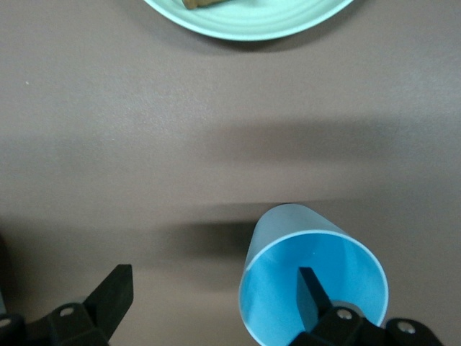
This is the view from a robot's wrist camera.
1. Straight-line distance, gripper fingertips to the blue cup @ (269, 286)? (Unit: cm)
5.3
